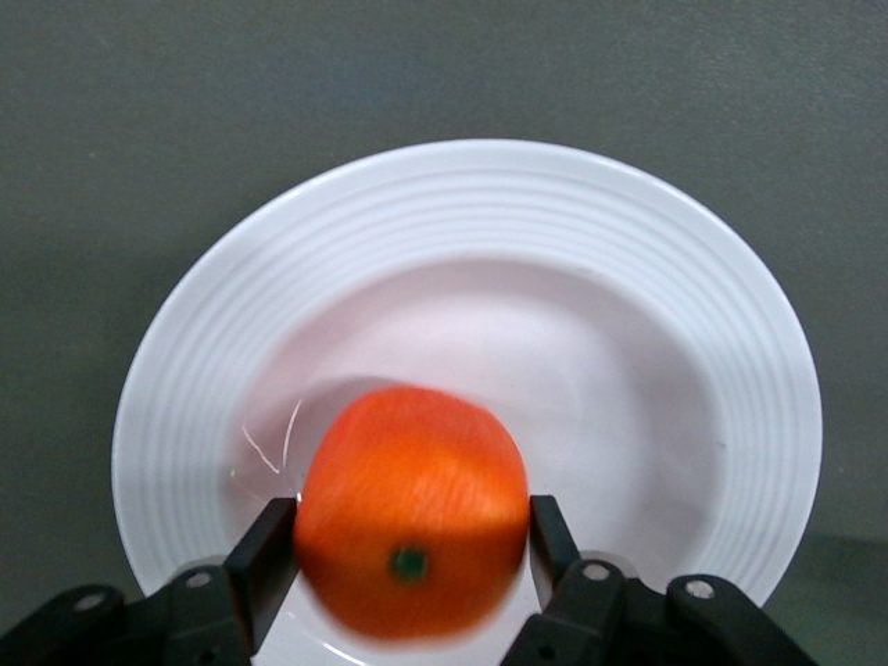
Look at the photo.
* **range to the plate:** 15 centimetres
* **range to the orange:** 13 centimetres
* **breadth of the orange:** 6 centimetres
